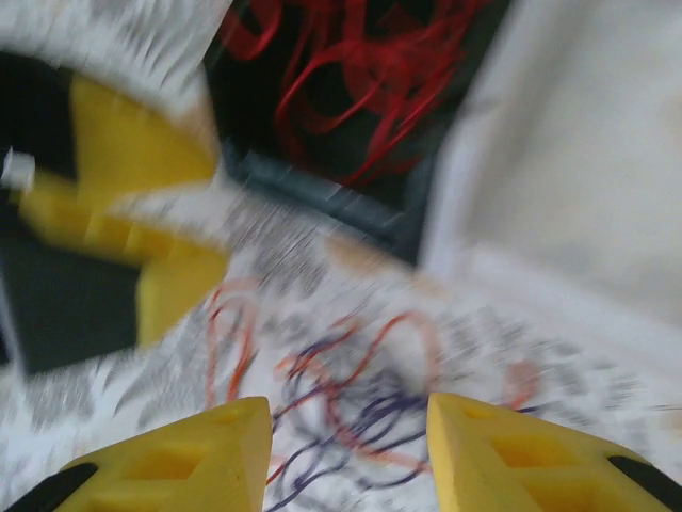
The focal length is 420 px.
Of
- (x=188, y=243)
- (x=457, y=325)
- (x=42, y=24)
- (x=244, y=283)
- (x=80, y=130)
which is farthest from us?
(x=42, y=24)

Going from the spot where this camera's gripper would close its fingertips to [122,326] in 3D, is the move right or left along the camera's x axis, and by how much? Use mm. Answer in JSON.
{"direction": "left", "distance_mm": 68}

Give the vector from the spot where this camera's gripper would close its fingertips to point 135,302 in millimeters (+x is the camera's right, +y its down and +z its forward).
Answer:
(-61, -22, 26)

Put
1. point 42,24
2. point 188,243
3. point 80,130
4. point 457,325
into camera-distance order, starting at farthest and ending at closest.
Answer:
point 42,24 → point 457,325 → point 80,130 → point 188,243

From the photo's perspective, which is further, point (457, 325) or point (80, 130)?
point (457, 325)

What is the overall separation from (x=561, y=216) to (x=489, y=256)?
0.04 metres

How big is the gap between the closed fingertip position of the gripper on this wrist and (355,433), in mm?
127

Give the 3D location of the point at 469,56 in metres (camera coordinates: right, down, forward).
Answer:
(0.043, -0.069, 0.142)

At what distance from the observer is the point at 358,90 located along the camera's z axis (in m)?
0.24

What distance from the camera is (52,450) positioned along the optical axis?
274mm

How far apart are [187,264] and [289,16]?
0.15m

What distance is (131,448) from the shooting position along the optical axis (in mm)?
68

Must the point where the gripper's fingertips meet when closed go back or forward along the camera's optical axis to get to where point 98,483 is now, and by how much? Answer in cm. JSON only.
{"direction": "back", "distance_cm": 3.4}

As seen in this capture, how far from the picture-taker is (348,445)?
8.20 inches

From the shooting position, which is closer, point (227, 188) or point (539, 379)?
point (539, 379)

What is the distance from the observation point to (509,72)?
136 mm

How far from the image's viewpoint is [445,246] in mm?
163

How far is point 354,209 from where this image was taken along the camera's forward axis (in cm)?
18.7

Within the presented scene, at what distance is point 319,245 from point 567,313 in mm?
129

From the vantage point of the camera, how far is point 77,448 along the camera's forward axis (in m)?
0.27

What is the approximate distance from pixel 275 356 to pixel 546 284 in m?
0.14

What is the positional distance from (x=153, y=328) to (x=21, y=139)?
0.10m

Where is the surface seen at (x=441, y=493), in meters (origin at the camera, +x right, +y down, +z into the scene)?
(0.020, 0.048, 0.084)

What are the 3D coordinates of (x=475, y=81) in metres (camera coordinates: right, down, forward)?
(0.044, -0.059, 0.139)

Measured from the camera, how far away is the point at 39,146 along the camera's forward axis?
6.48 inches

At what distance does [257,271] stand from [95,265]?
0.14m
